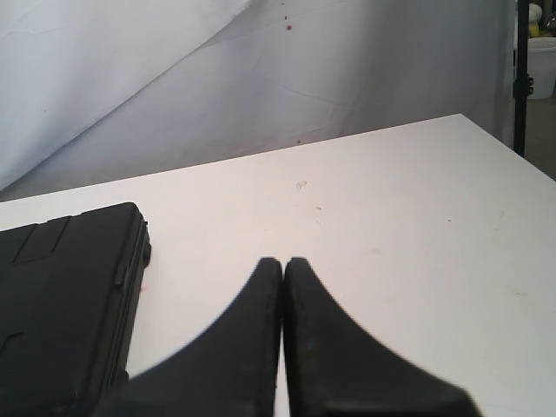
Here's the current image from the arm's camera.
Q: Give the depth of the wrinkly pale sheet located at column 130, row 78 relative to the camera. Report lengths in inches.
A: 36.0 inches
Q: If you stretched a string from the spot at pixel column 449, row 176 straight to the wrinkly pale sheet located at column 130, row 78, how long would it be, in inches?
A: 26.7 inches
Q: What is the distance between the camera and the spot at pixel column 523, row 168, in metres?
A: 0.544 metres
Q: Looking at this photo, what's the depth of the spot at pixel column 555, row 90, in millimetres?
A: 2575 millimetres
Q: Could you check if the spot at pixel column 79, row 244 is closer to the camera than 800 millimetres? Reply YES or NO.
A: YES
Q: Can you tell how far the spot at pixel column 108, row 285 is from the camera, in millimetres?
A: 373 millimetres
